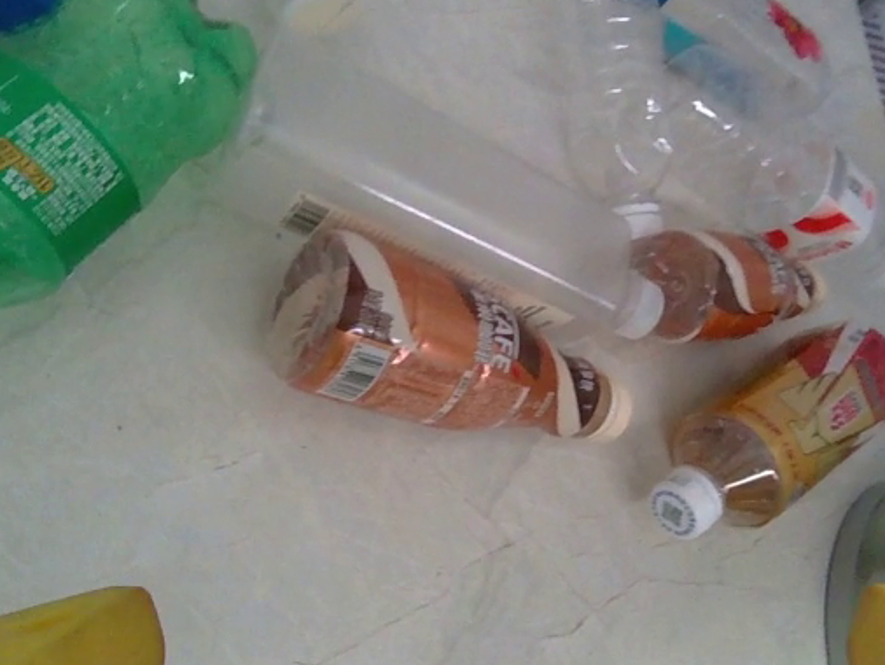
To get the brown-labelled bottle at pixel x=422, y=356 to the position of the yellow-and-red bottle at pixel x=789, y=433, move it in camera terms 16.7 cm right, 3.6 cm down and 9.9 cm forward.
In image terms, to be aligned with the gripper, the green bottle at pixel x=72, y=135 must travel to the right.
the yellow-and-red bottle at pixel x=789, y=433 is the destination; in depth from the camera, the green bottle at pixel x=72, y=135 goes farther
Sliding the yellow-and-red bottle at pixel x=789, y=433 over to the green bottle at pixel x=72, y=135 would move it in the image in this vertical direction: up.
